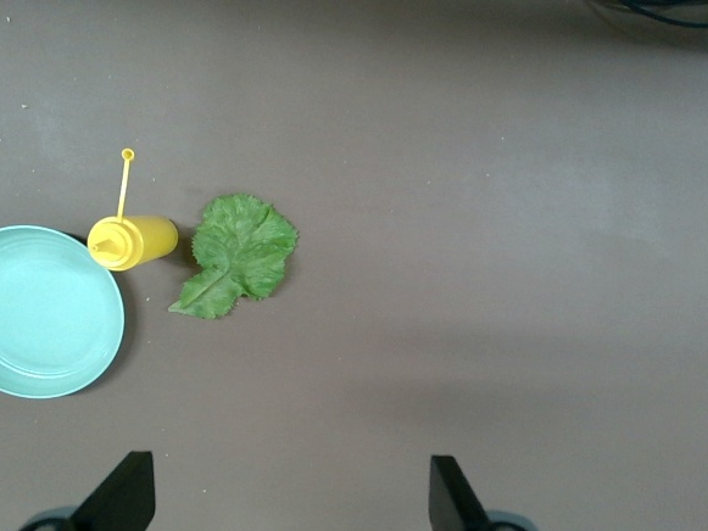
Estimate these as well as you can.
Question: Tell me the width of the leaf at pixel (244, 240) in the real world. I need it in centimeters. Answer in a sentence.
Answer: The breadth of the leaf at pixel (244, 240) is about 10.7 cm.

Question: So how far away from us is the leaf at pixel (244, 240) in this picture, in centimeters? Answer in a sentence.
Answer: The leaf at pixel (244, 240) has a depth from the camera of 54.0 cm.

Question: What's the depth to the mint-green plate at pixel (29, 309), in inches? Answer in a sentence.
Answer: The camera sees the mint-green plate at pixel (29, 309) at a depth of 21.2 in.

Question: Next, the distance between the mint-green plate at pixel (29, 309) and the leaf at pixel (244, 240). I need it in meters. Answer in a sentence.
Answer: In the real scene, the mint-green plate at pixel (29, 309) and the leaf at pixel (244, 240) are separated by 0.261 m, point to point.

